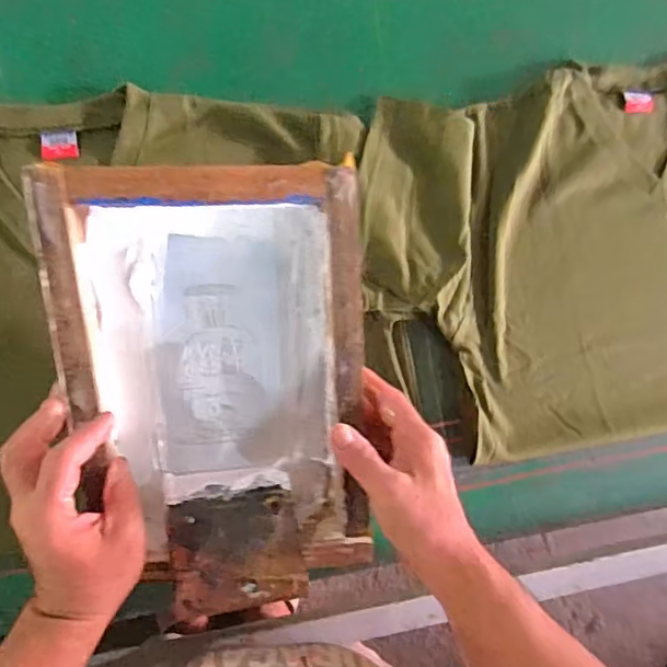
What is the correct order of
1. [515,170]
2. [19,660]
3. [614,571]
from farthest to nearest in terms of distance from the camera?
[515,170] → [614,571] → [19,660]

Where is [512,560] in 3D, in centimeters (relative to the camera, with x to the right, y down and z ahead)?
(40.6, 52.4, 139.4)

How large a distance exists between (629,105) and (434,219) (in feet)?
0.825

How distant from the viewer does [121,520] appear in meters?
0.425

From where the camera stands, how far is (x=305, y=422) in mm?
525

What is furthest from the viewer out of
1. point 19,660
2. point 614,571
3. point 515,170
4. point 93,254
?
point 515,170

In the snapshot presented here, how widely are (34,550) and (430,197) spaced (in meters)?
0.450

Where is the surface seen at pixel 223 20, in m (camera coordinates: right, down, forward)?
(-0.104, -0.281, 0.646)

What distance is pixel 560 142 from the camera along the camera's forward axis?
665 mm

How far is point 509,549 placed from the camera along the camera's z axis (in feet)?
4.599

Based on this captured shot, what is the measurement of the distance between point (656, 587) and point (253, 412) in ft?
4.281

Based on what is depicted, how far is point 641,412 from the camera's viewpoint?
2.046 feet

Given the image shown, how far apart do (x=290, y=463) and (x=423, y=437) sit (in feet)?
0.412

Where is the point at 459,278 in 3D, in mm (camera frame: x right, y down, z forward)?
(114, -44, 606)

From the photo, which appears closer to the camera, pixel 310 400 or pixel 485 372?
pixel 310 400

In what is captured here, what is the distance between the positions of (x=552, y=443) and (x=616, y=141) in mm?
303

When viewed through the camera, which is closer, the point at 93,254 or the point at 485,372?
the point at 93,254

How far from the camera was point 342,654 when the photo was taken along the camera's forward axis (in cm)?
43.5

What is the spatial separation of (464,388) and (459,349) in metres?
0.036

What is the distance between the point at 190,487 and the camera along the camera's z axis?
495 millimetres

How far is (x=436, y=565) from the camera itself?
1.414ft

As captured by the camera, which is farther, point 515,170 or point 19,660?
point 515,170

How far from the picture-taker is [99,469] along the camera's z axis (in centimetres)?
45.5
